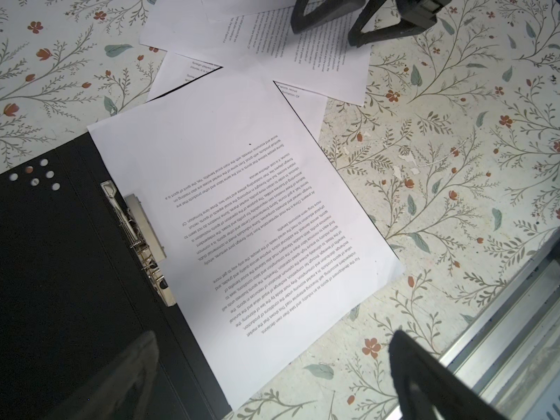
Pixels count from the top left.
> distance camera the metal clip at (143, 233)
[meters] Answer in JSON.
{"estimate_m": 0.217}
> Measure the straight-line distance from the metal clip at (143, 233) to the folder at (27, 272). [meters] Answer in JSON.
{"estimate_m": 0.118}
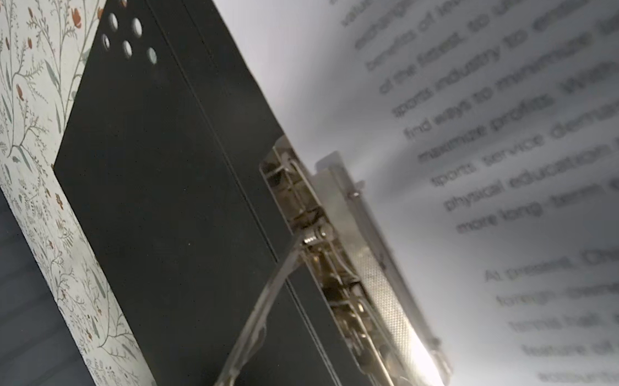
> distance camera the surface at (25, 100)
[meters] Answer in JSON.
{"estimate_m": 0.298}
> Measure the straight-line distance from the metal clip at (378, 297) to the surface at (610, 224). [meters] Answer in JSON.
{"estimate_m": 0.057}
